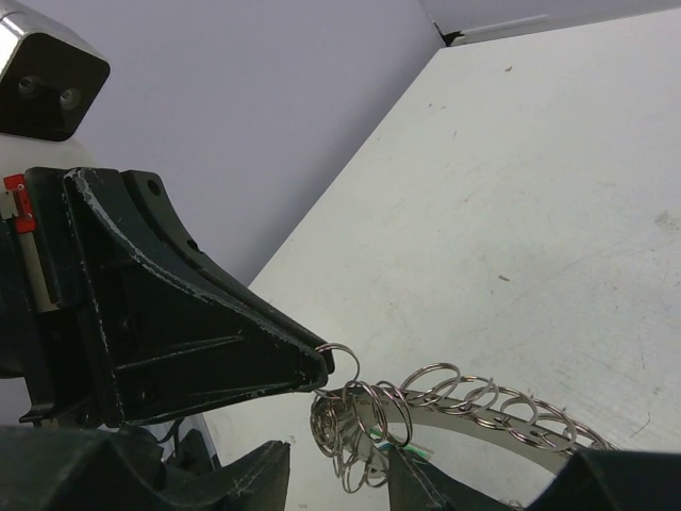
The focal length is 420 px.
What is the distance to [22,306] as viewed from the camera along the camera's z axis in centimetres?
14.3

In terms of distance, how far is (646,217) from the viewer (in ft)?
1.048

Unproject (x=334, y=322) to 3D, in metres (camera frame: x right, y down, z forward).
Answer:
(-0.004, 0.080, 0.493)

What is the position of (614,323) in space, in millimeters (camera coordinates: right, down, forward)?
(196, 49, 295)

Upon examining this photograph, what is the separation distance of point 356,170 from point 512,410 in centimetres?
43.0

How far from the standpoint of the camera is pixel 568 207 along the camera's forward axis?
37.0 cm

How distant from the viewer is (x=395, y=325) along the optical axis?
0.429m

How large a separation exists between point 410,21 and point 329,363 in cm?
74.9

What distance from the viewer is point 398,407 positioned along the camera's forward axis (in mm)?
156

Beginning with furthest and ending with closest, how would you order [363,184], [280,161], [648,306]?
[280,161] → [363,184] → [648,306]

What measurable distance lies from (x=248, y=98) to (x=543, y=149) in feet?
1.434

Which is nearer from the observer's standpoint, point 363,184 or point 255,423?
point 255,423

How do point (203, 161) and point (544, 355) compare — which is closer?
point (544, 355)

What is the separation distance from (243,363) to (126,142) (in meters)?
0.546

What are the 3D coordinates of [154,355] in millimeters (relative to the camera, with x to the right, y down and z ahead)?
(-69, 38, 156)

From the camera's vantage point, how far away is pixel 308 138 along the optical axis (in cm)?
71.8

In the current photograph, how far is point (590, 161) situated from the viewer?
0.380m

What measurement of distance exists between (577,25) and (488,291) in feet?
1.263

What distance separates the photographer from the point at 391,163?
0.597m

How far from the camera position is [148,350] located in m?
0.156

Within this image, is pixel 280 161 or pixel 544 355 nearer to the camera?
pixel 544 355

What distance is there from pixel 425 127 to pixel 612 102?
239 mm

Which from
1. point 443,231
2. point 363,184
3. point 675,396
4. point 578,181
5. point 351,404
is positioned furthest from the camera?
point 363,184
